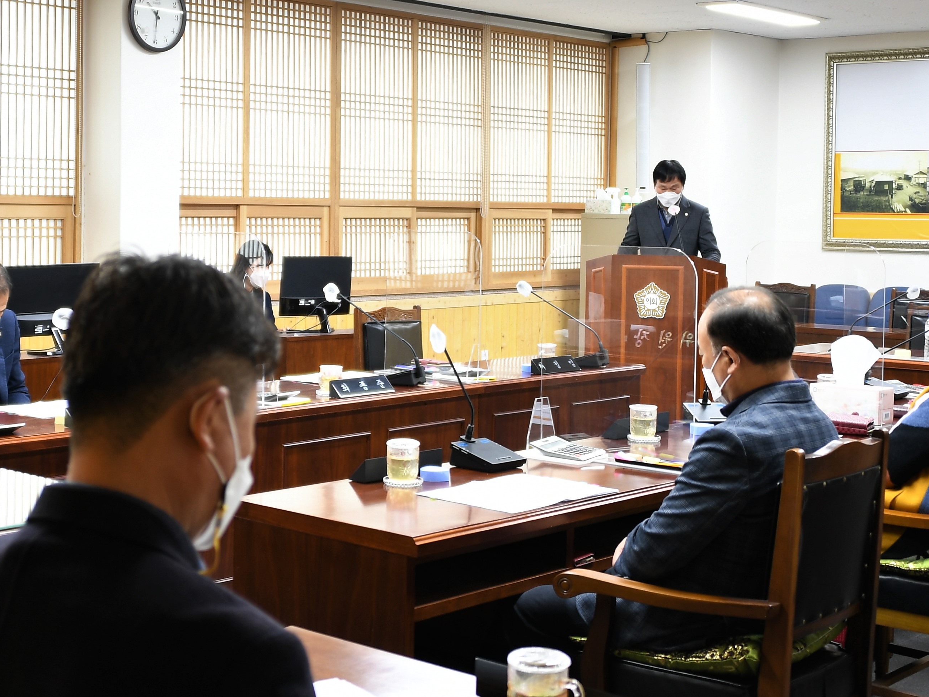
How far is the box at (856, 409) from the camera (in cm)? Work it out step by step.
Edge pixels: (811, 397), (893, 407)
Physical size ≈ 27.8 cm
Size in pixels = √((893 - 811)² + (407 - 397)²) = 83 px
Focal length ≈ 1550 px
Depth = focal length · physical size / size in pixels = 1550 · 27.8 / 83 = 519.2 cm
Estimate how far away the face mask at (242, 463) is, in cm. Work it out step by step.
Edge pixels: (227, 391), (198, 553)
Physical size ≈ 15.2 cm
Size in pixels = √((227 - 198)² + (553 - 391)²) = 165 px
Depth = focal length · physical size / size in pixels = 1550 · 15.2 / 165 = 142.8 cm
